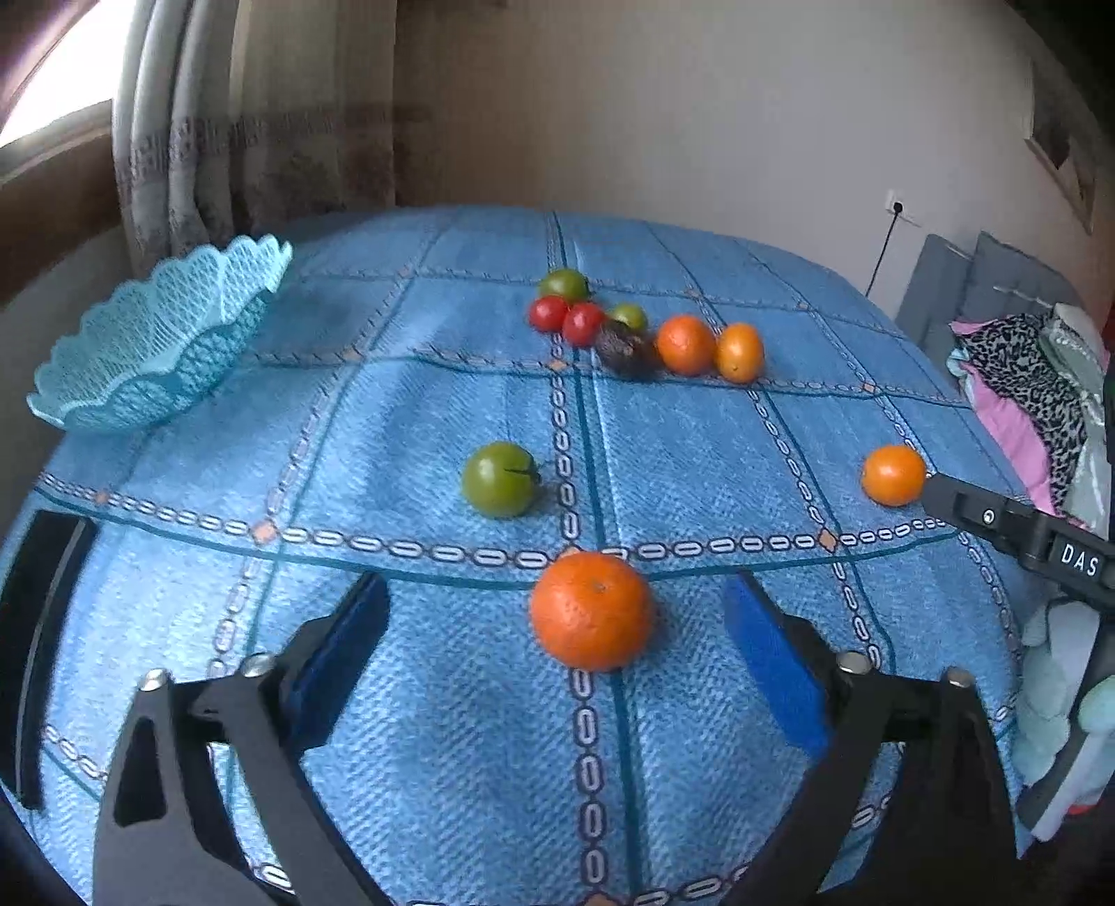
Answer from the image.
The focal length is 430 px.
- If y increases upward from the bottom of the image, is the y of the mandarin at (x=591, y=610) minus the y of the dark avocado positive or negative?
Options: negative | positive
- negative
- In a re-render with exponential distance fog, which would show stronger contrast, the green tomato at (x=500, y=479) or the dark avocado?
Options: the green tomato | the dark avocado
- the green tomato
- If the picture were mirrored top-to-bottom, would the mandarin at (x=591, y=610) then sit nearer the bottom edge than the dark avocado?
Options: yes | no
- no
- Suppose one were moved onto the camera's line of sight to the other, both keeping their distances. Which of the dark avocado or the mandarin at (x=591, y=610) would do the blocking?
Options: the mandarin | the dark avocado
- the mandarin
